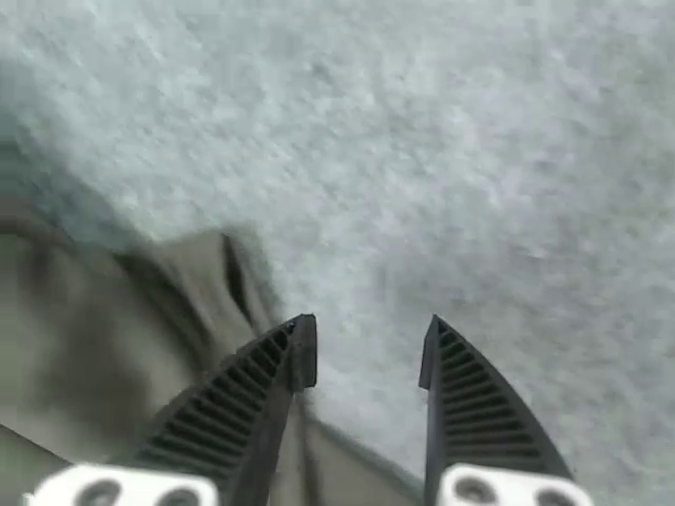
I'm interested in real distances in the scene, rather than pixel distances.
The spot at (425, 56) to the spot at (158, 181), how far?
9.5 cm
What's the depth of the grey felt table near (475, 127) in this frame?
15.6 cm
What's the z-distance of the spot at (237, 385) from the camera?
10.2 cm
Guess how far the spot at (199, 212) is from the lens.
15.8 cm
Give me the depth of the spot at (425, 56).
15.2 cm
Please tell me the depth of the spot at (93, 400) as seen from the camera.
16.6 cm
